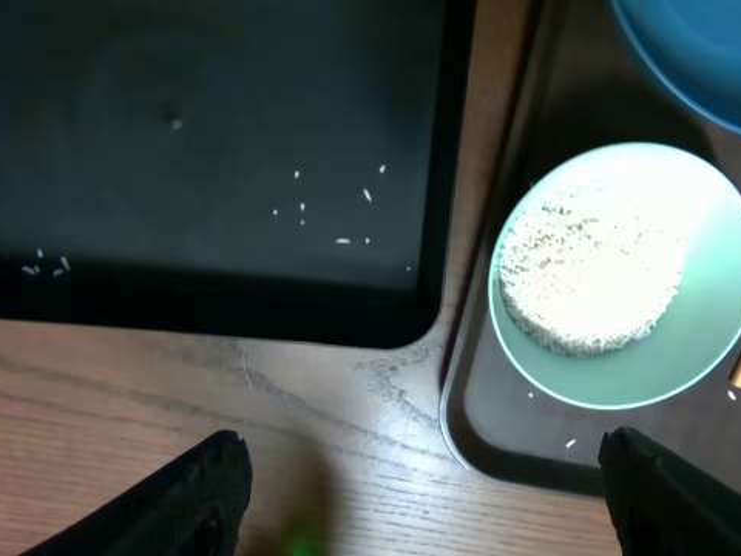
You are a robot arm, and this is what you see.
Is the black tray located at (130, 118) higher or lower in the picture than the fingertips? In the picture, the black tray located at (130, 118) appears higher than the fingertips.
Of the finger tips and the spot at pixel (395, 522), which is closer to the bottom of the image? The spot at pixel (395, 522) is nearer the bottom of the image than the finger tips.
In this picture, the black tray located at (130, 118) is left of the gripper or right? Left for the black tray located at (130, 118).
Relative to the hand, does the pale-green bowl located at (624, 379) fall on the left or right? Looks like right.
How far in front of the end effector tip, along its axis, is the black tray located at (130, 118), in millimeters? 175 millimeters or so.
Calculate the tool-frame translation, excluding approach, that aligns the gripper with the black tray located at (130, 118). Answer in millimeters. The sideways and vertical offset from the gripper's axis to the black tray located at (130, 118) is 138 millimeters to the left and 37 millimeters up.
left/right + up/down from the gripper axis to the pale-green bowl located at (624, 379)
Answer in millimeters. Go 101 millimeters to the right and 81 millimeters down.
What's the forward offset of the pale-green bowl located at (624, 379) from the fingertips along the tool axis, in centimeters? Estimated 13.0 centimeters.
